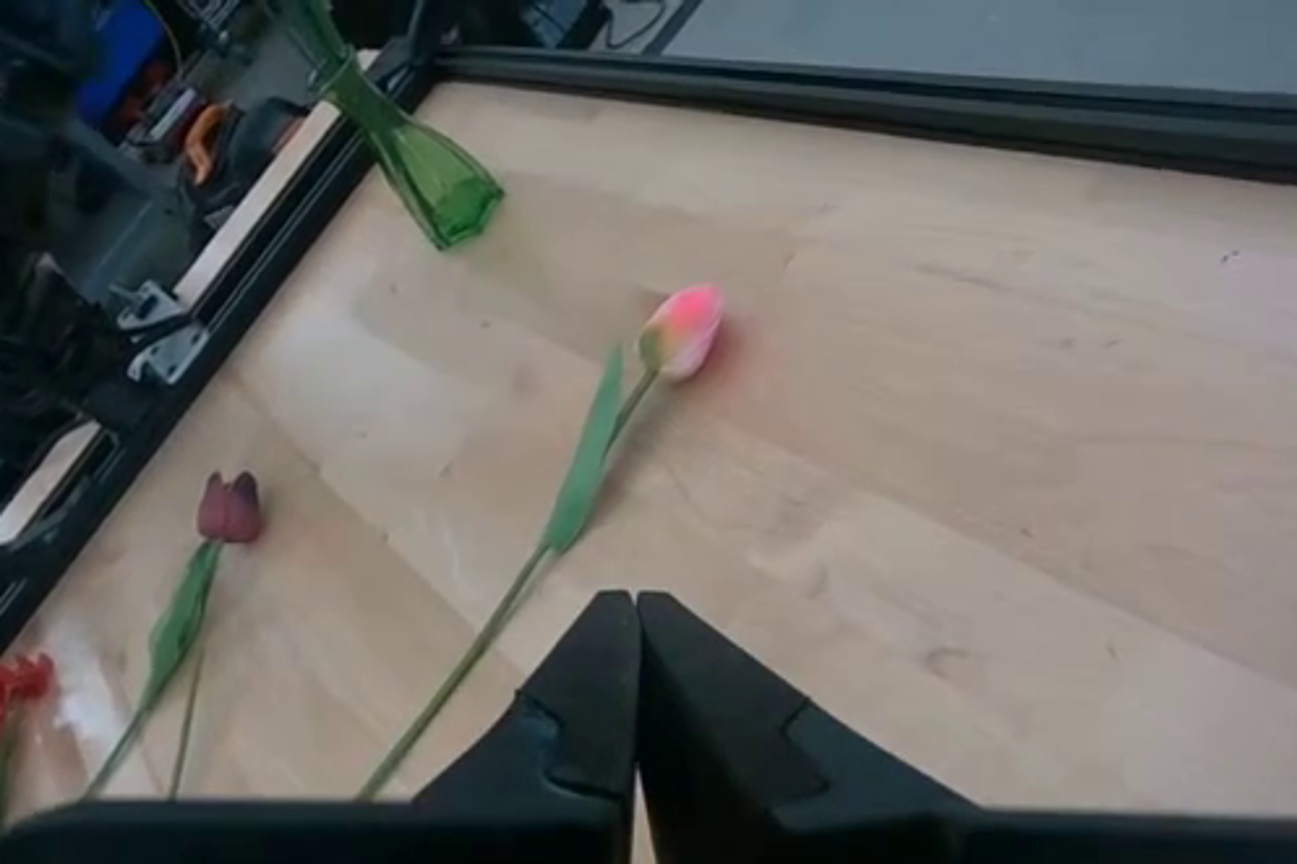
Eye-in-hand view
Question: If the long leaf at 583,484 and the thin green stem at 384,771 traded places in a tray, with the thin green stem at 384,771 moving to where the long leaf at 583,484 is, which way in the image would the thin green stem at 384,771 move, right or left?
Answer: Right.

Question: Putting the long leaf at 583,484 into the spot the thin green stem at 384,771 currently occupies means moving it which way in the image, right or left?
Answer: Left.

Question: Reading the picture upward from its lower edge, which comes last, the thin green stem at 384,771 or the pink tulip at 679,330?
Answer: The pink tulip.

